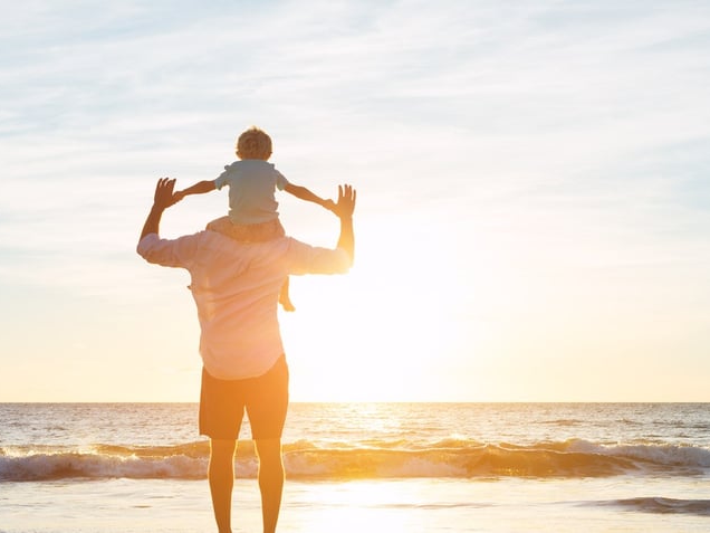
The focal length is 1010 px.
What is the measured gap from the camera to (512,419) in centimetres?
4983

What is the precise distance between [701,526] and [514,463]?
28.0ft

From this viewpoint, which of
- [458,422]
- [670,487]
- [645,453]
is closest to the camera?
[670,487]

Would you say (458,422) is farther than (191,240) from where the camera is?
Yes

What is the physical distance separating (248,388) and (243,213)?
74cm

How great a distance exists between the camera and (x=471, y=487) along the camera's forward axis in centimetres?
1315

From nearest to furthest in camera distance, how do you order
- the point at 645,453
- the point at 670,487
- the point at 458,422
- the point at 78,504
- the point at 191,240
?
the point at 191,240
the point at 78,504
the point at 670,487
the point at 645,453
the point at 458,422

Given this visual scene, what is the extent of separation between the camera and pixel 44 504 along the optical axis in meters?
10.5

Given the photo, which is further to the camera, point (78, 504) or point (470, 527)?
point (78, 504)

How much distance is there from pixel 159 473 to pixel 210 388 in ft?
39.2

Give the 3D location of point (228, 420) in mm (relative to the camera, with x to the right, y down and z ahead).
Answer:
(-548, 667, 4384)

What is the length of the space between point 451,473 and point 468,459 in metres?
0.74

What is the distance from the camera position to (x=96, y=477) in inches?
607

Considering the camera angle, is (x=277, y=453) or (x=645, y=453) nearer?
(x=277, y=453)

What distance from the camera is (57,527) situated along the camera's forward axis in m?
8.36

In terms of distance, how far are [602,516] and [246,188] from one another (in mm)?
5796

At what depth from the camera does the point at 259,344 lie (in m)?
4.29

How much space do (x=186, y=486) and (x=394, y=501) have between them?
3392 millimetres

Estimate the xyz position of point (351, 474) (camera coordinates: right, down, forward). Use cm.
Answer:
(-6, 322, 1562)

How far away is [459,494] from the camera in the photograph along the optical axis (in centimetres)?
1183

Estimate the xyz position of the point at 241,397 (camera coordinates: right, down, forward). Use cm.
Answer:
(-48, 56, 433)

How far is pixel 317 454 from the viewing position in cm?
1641

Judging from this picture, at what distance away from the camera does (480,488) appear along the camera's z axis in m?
12.9
